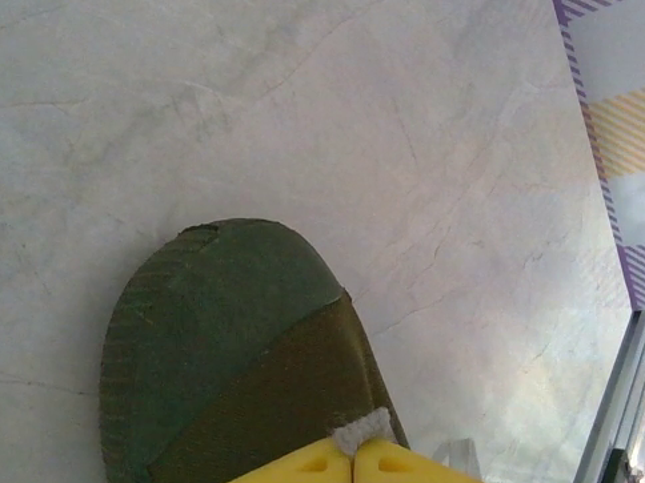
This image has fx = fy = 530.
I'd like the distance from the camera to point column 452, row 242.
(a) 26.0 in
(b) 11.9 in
(b) 11.9 in
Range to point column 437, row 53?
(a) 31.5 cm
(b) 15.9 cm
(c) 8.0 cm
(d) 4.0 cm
(a) 31.5 cm
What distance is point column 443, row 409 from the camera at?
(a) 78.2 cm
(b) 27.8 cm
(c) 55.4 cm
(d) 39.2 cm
(b) 27.8 cm
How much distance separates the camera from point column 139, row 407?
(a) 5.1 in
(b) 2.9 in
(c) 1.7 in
(a) 5.1 in
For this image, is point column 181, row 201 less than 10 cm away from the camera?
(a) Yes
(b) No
(b) No
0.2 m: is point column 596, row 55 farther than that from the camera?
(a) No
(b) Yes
(b) Yes
